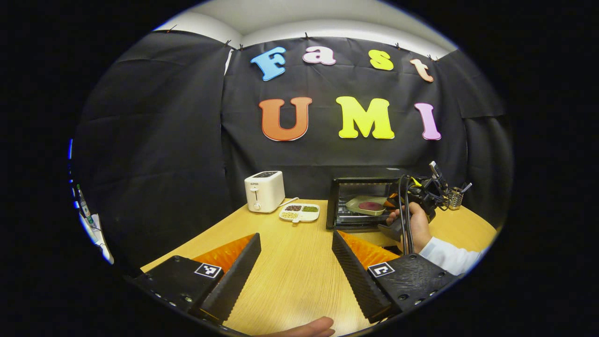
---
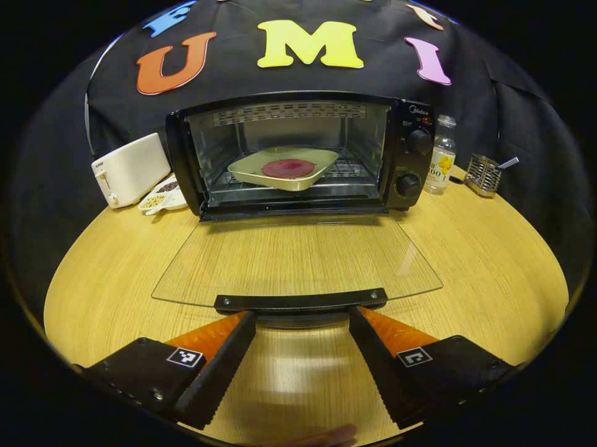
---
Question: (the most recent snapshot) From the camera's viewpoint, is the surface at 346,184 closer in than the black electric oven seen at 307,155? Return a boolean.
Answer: true

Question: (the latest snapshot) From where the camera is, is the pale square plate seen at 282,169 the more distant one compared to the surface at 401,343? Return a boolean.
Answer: true

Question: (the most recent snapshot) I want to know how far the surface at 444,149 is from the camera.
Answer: approx. 29.3 centimetres

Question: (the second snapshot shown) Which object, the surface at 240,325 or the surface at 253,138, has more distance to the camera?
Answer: the surface at 253,138

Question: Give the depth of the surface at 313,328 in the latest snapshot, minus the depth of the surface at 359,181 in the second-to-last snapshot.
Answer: -25.2 centimetres

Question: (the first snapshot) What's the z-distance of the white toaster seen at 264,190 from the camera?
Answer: approx. 58.7 centimetres

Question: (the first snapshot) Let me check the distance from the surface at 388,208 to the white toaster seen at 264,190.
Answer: approx. 46.3 centimetres

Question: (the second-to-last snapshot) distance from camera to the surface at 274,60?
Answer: approx. 76.1 centimetres

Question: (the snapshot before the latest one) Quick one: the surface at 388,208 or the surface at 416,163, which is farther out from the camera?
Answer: the surface at 416,163

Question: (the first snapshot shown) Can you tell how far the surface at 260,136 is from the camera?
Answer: approx. 85.8 centimetres

